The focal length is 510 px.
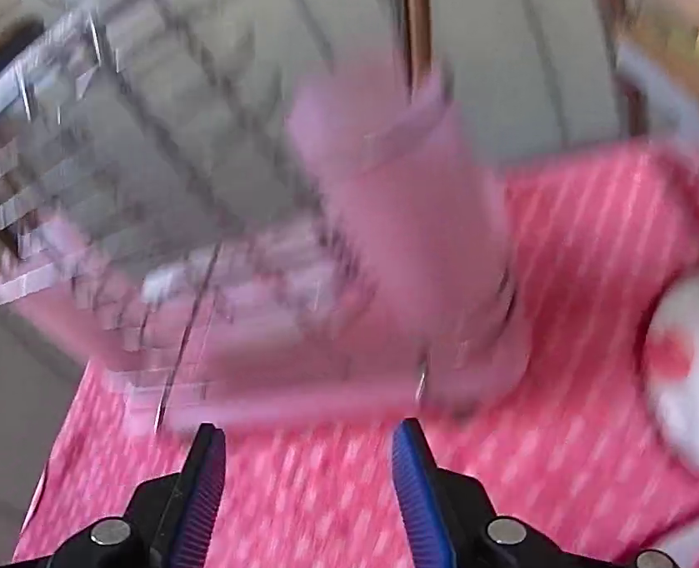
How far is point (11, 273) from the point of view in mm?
252

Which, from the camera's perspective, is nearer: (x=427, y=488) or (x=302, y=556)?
(x=427, y=488)

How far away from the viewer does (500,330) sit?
9.19 inches

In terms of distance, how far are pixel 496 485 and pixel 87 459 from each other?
31.7cm

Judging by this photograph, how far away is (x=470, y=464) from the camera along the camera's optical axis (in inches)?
9.46

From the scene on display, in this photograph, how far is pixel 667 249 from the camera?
25.1 centimetres

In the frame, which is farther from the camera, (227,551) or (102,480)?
(102,480)

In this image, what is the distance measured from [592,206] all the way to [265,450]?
258 mm

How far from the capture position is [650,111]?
0.49m

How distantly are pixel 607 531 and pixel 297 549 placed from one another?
156mm

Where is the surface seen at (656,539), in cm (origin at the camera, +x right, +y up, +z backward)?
(13.2, -10.5, -16.8)

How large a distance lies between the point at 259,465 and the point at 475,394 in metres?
0.14

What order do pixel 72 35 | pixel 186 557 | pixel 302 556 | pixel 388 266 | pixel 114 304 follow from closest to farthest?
pixel 186 557 < pixel 388 266 < pixel 302 556 < pixel 114 304 < pixel 72 35

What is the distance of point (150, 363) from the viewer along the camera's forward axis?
12.10 inches

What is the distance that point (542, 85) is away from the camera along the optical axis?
95.3cm

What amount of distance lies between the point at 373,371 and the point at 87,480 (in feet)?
0.85

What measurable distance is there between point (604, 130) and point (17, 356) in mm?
1379

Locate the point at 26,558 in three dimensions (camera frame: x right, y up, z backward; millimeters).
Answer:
(-253, -218, -304)

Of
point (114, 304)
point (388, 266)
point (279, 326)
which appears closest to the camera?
point (388, 266)

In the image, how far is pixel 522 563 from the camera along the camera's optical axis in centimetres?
6.7

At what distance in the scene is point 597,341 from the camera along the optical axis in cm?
25.0

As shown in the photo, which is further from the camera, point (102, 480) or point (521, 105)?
point (521, 105)

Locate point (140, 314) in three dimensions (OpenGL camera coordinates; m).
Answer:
(-0.131, -0.019, -0.304)
